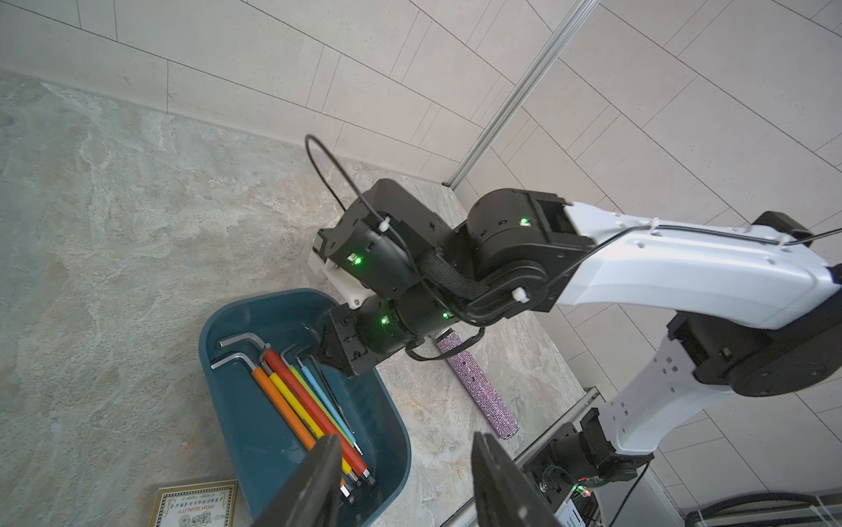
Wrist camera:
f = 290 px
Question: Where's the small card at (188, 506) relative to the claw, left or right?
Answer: left

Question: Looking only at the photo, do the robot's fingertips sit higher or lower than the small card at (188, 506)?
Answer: higher

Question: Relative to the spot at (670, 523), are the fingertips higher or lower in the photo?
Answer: higher

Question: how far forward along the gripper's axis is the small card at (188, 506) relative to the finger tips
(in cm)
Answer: 7.1 cm

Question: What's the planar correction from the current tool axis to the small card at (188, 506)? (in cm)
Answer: 18.1 cm to the left and 17.8 cm down

